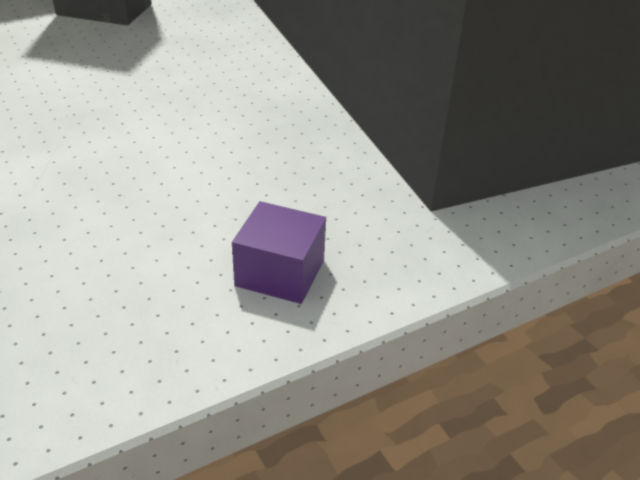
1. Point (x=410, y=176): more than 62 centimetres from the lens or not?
no
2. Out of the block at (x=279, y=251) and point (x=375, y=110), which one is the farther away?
point (x=375, y=110)
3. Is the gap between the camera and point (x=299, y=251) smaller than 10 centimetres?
no
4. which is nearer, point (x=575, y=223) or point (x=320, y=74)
point (x=575, y=223)
